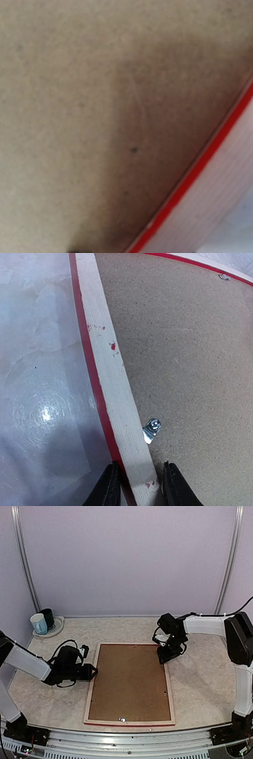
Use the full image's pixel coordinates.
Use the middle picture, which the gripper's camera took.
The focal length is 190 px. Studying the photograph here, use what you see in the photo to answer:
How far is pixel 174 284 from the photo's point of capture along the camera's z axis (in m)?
0.157

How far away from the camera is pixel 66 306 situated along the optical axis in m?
0.120

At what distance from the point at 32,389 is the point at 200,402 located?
4.31 inches

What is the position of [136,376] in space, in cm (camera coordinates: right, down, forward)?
(0.6, -0.2, 11.5)

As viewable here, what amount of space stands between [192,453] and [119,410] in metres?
0.059

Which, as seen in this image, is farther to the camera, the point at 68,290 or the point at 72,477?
the point at 68,290

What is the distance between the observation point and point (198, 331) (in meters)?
0.146

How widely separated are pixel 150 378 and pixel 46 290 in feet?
0.324

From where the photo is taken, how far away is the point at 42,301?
0.115 m

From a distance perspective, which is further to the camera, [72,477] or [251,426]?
[251,426]

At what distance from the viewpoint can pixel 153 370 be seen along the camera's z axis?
120mm

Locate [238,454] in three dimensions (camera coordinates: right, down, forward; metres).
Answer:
(0.088, 0.060, 0.121)

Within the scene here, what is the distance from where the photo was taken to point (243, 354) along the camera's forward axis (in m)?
0.158

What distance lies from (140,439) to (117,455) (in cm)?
1.4

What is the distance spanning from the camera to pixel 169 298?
0.483 feet

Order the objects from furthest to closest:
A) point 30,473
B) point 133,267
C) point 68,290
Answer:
point 133,267, point 68,290, point 30,473

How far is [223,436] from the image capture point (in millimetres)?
121
